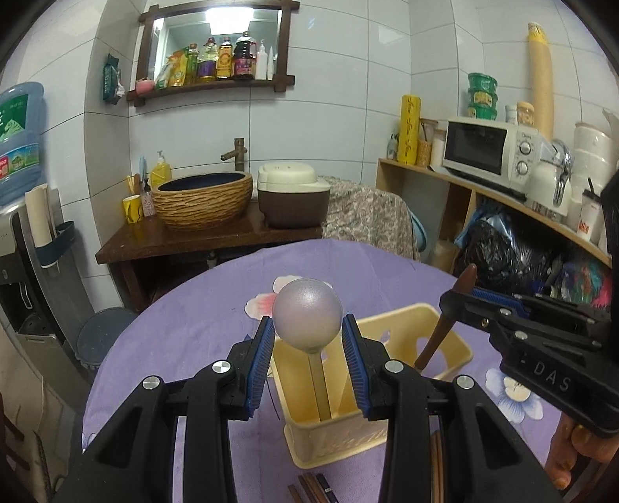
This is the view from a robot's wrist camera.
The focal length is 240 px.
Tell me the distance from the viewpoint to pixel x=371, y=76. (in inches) 39.6 inches
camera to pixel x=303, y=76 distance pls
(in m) 0.929 meters
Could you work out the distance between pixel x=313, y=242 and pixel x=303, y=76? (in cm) 88.4 centimeters
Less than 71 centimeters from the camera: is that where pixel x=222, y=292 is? yes
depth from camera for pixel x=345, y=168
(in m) 1.206 meters
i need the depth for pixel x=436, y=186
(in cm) 107.1 centimeters
